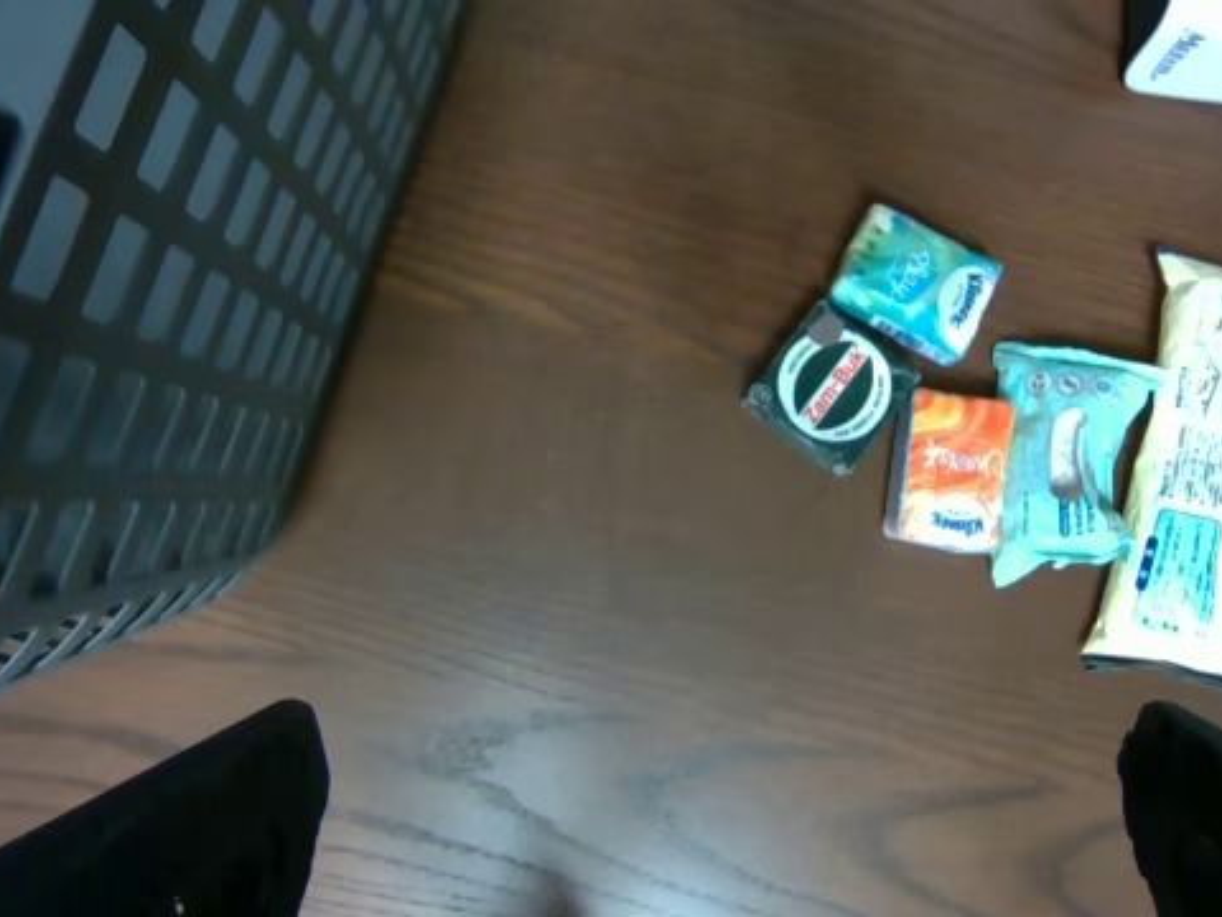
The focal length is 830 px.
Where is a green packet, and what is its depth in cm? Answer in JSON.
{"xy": [831, 390], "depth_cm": 40.4}
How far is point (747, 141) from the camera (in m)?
0.436
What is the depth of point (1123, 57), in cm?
45.2
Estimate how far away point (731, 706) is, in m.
0.412
